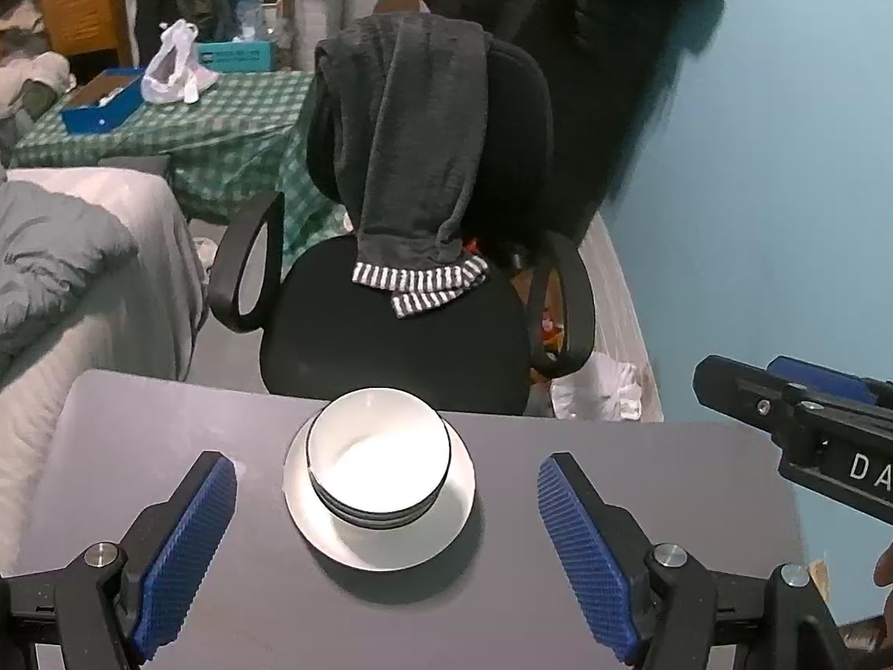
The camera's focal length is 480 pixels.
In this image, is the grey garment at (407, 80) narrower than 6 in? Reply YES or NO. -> NO
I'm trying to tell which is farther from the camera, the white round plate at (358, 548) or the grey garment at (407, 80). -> grey garment
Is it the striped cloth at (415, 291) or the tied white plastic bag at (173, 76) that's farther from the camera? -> tied white plastic bag
